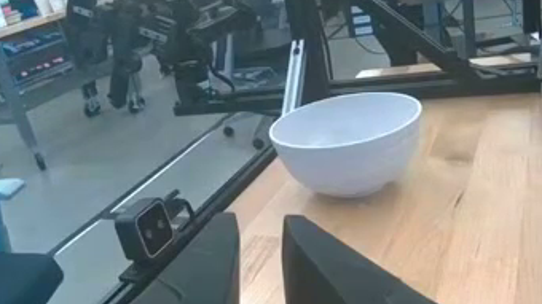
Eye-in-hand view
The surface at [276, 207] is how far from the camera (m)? 0.543 m.
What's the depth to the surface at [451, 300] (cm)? 36.1 cm.
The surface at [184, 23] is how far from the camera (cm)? 89.1 cm.
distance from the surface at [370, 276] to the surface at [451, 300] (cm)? 31.2 cm.
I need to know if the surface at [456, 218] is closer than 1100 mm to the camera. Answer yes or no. Yes.
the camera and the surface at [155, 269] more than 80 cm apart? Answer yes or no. No.
